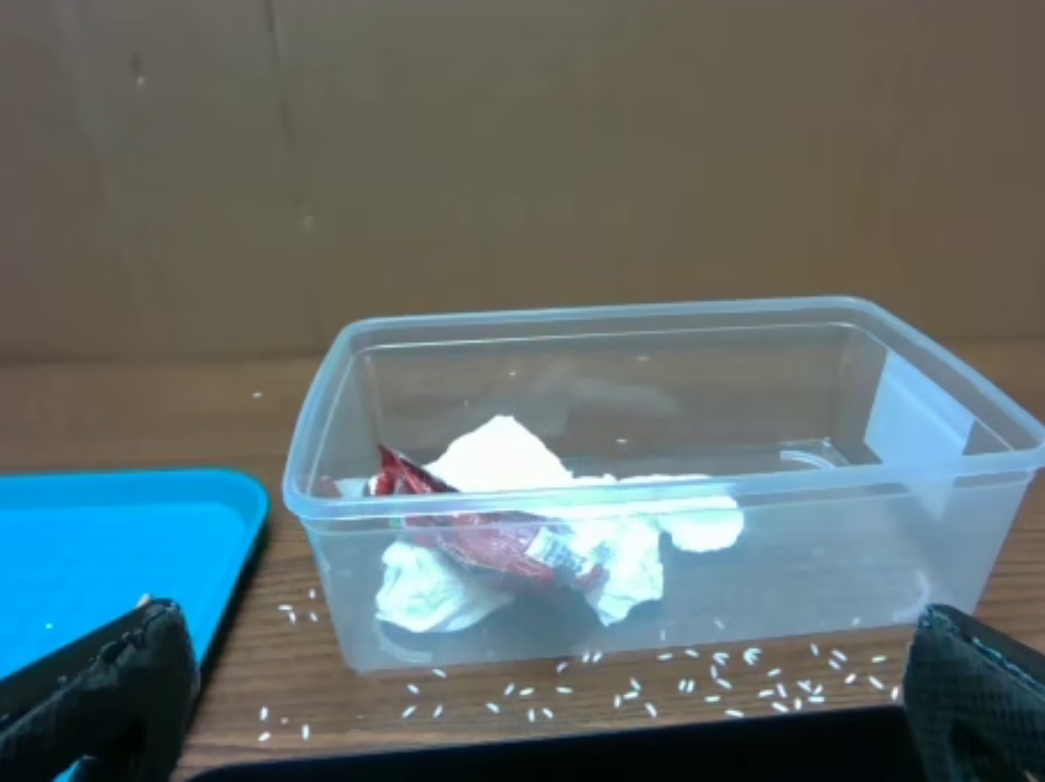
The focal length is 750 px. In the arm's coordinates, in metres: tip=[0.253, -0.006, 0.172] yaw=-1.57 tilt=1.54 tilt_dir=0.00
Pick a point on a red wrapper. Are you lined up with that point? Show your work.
Red wrapper: pixel (482, 543)
Spot straight below the gripper: below the picture
Error right in the picture ≈ -0.029 m
Error up in the picture ≈ 0.163 m
Picture right, in the arm's axes = (cos(yaw), sin(yaw)) = (cos(-1.57), sin(-1.57)) = (0.001, -1.000)
Picture up, in the arm's axes = (-sin(yaw), cos(yaw)) = (1.000, 0.001)
Move = error right * picture right + error up * picture up = -0.029 * (0.001, -1.000) + 0.163 * (1.000, 0.001) = (0.163, 0.029) m
Target = tip + move = (0.253, -0.006) + (0.163, 0.029) = (0.416, 0.023) m
Distance to move = sqrt(0.163^2 + 0.029^2) = 0.166 m
Lined up (within 0.02 m)? 0.166 >= 0.02, so no
